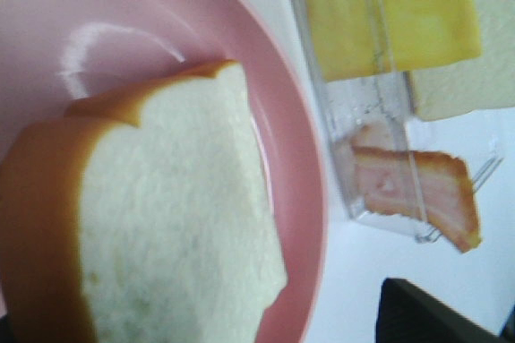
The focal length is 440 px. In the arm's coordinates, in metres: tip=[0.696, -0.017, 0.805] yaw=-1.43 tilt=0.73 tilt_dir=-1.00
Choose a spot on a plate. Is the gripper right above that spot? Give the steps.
Plate: at (18, 58)
Where the gripper would land: (108, 261)
Offset right in the image ~ -0.032 m
Offset up in the image ~ 0.073 m
Image right, in the arm's axes = (cos(yaw), sin(yaw)) = (cos(-1.43), sin(-1.43)) = (0.140, -0.990)
Image up, in the arm's axes = (-sin(yaw), cos(yaw)) = (0.990, 0.140)
Move = offset right * image right + offset up * image up = -0.032 * (0.140, -0.990) + 0.073 * (0.990, 0.140) = (0.068, 0.042) m
Target = tip + move = (0.696, -0.017) + (0.068, 0.042) = (0.764, 0.025) m
Length of the move = sqrt(0.068**2 + 0.042**2) = 0.080 m
Lined up (within 0.02 m)? 0.080 >= 0.02, so no
